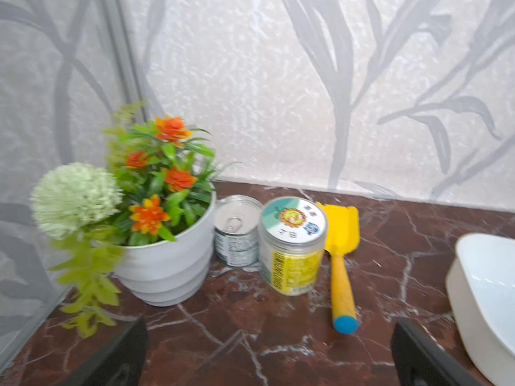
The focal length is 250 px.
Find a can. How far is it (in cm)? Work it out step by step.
Pixel: (294, 222)
Edges: (259, 240), (323, 251)
Size in the image = √((323 - 259)² + (251 - 240)²) = 65 px
Real size ≈ 7.4 cm
Depth = focal length · real size / size in the image = 250 · 7.4 / 65 = 28.5 cm
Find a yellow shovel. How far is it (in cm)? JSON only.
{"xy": [344, 236], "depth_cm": 38.4}
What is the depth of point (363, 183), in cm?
52.6
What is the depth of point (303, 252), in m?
0.277
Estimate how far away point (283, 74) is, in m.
0.436
